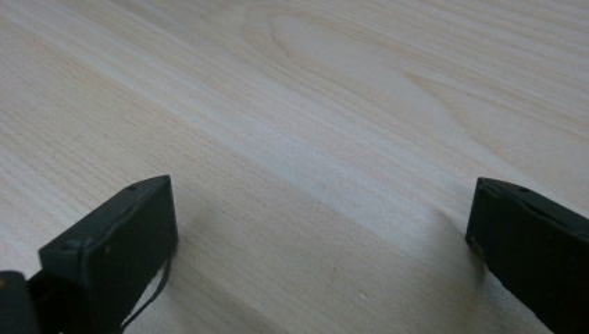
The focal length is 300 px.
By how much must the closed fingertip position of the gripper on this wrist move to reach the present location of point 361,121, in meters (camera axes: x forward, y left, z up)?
(0.007, -0.018, 0.024)

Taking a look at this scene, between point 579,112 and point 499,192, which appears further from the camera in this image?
point 579,112

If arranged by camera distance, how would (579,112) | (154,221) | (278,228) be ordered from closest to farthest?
1. (154,221)
2. (278,228)
3. (579,112)

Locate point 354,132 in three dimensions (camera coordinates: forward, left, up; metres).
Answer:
(0.117, -0.023, 0.013)

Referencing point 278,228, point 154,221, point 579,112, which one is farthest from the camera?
point 579,112

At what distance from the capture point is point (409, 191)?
0.106 meters

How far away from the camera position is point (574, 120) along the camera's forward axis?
119mm

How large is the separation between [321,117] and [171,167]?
0.196 ft

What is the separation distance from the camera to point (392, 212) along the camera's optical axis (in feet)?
0.336

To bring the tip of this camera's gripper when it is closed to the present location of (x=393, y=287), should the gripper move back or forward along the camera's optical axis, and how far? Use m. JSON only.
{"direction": "back", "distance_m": 0.021}

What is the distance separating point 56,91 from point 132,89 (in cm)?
3.2

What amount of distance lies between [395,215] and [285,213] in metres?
0.037

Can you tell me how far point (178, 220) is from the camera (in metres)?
0.101

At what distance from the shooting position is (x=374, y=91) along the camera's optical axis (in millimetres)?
126

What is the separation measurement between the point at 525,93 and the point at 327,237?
10.5 centimetres

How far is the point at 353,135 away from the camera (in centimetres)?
11.6

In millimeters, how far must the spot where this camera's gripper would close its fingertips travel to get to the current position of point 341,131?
23

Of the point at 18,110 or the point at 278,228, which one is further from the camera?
the point at 18,110

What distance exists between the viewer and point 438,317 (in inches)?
3.46

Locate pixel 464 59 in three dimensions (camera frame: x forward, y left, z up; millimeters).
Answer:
(134, -76, 48)

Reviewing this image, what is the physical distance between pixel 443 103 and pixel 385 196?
0.050 meters

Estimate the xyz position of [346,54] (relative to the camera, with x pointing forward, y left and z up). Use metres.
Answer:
(0.135, -0.024, 0.050)

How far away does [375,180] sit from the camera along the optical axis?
0.354 ft

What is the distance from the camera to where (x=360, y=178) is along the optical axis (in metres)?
0.108

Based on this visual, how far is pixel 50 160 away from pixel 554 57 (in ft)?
0.702

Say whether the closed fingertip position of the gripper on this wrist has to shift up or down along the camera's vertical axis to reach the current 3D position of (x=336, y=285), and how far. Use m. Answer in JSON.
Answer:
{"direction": "down", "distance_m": 0.030}
